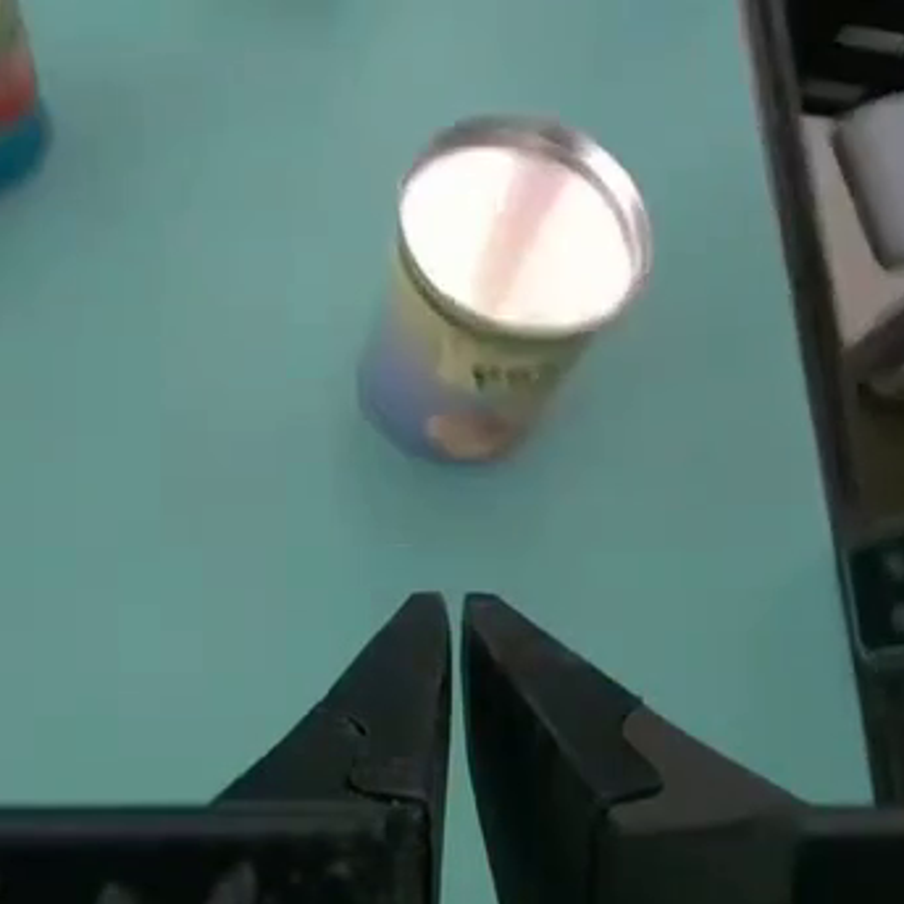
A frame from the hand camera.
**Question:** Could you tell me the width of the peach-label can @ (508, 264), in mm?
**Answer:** Approx. 58mm

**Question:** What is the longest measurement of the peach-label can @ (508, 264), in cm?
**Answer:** Approx. 11.2cm

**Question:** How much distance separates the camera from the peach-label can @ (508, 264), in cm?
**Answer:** Approx. 21.7cm

